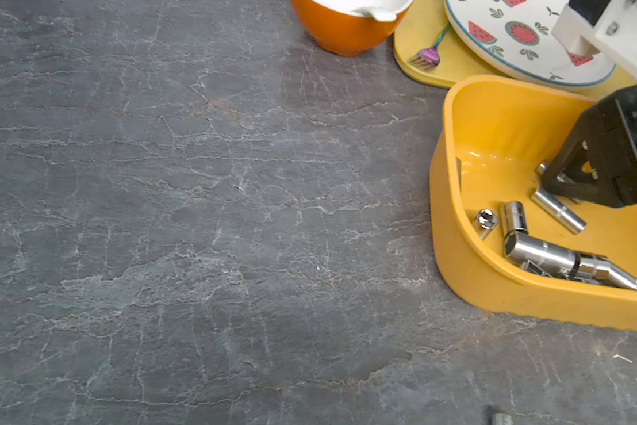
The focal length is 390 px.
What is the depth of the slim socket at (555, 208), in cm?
30.3
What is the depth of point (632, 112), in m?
0.23
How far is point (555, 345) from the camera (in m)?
0.27
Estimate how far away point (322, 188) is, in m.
0.29
